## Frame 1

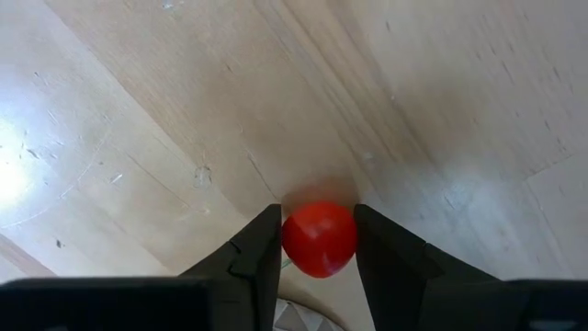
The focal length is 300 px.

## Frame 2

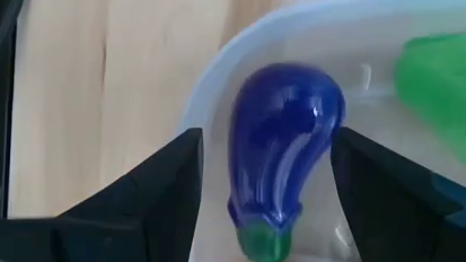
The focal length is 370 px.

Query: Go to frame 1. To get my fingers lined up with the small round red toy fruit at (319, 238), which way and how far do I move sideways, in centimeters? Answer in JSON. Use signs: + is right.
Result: {"right_cm": -0.3}
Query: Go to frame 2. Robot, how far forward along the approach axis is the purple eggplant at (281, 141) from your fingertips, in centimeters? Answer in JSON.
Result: {"value_cm": 1.0}
